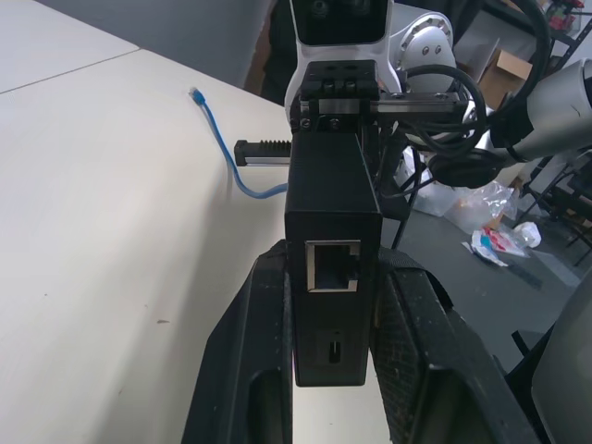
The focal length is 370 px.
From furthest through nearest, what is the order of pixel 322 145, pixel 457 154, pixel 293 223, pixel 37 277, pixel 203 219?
pixel 203 219 > pixel 457 154 > pixel 37 277 > pixel 322 145 > pixel 293 223

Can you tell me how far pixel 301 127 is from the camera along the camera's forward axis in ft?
0.557

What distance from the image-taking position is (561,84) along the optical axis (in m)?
0.260

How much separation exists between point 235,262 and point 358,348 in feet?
0.631

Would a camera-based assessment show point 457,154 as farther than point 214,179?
No

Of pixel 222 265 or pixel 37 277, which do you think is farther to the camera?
pixel 222 265

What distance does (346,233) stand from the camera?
3.00 inches

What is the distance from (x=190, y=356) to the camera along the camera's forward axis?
199 mm

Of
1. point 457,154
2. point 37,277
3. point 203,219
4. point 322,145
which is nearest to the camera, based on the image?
point 322,145

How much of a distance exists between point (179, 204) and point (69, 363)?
150 millimetres

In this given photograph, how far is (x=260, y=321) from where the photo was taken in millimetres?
65

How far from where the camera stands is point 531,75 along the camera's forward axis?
0.243 meters

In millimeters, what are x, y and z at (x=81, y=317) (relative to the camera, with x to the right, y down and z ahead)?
(-114, 50, 192)

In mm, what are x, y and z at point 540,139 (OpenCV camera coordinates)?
(190, -66, 281)

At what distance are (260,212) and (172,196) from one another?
0.078 metres

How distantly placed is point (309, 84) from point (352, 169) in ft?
0.292

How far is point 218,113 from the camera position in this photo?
476 millimetres

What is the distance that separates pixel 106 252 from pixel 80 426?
0.347ft

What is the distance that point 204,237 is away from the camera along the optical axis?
0.914ft

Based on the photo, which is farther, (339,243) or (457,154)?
(457,154)

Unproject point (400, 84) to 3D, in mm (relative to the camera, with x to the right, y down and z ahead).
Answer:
(60, -81, 211)

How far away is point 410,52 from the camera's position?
24.3 centimetres

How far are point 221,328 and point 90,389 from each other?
14.2 cm
